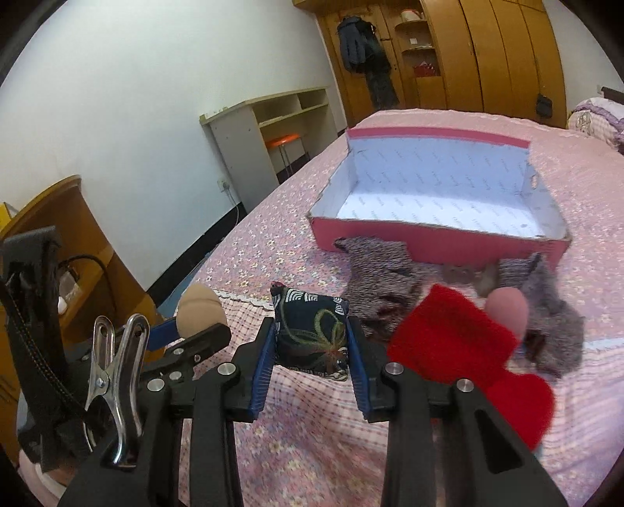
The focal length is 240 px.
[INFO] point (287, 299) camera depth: 11 cm
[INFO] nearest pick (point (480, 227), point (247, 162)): point (480, 227)
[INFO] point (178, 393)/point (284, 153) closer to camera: point (178, 393)
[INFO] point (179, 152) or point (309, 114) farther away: point (309, 114)
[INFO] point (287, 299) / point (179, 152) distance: 142 cm
